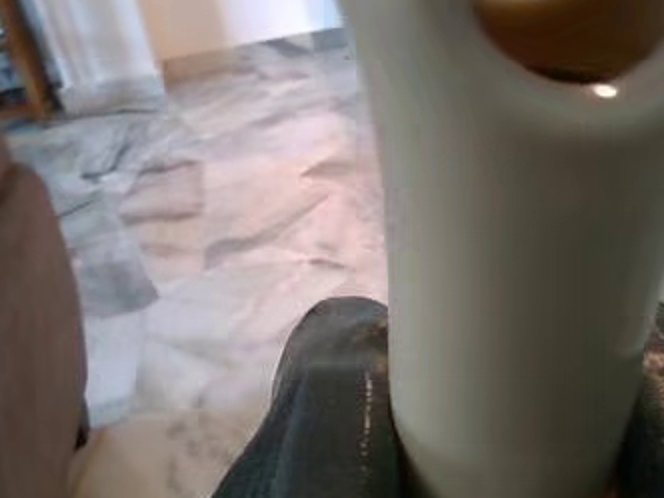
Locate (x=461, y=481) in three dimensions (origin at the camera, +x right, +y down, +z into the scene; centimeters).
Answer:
(1.0, 1.8, 6.3)

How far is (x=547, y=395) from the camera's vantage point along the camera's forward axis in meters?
0.06

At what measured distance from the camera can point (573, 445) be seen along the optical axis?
0.197 feet

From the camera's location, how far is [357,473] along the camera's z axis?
64 mm

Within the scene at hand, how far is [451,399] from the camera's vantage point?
0.195 ft

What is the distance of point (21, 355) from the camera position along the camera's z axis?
3.283 feet

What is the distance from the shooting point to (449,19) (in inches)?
2.27

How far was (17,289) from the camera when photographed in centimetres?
103.9

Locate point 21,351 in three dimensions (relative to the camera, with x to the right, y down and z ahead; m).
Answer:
(-0.362, 0.121, 1.003)

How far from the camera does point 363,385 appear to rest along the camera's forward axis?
0.230ft

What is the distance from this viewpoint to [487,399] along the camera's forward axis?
0.06m
